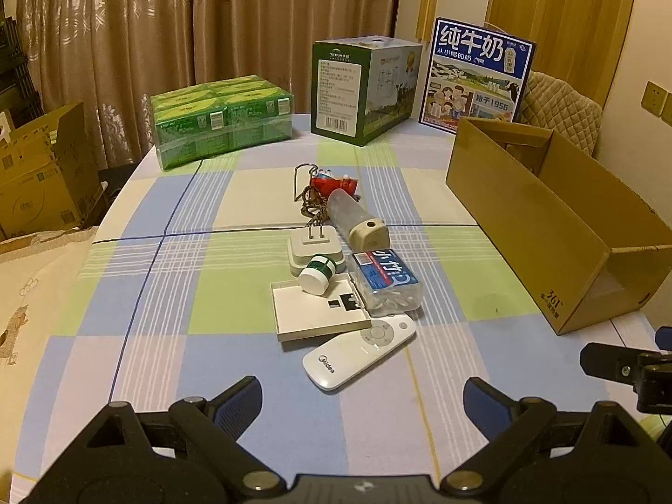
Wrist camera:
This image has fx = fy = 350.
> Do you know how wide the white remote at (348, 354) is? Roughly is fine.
I'd put it at 4 centimetres.
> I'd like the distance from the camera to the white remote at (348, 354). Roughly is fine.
I'd estimate 31 centimetres.
